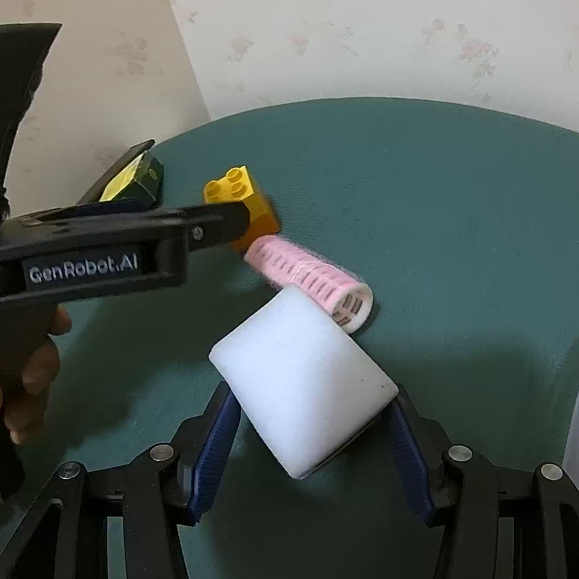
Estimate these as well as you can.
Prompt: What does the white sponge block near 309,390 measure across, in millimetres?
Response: 43 millimeters

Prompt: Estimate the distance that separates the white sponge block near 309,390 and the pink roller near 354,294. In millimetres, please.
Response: 47 millimeters

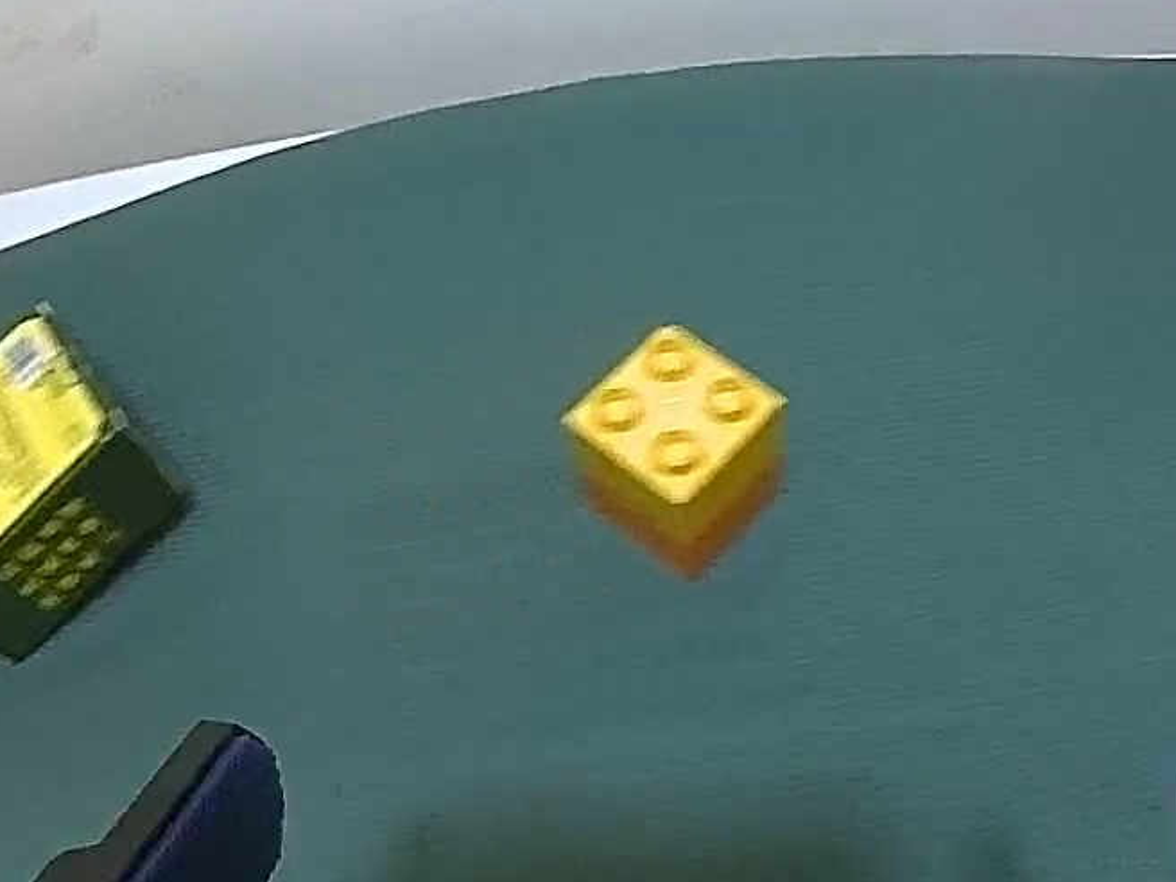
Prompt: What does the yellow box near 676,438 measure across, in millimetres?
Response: 40 millimeters

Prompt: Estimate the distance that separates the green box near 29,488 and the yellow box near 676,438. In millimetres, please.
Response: 144 millimeters

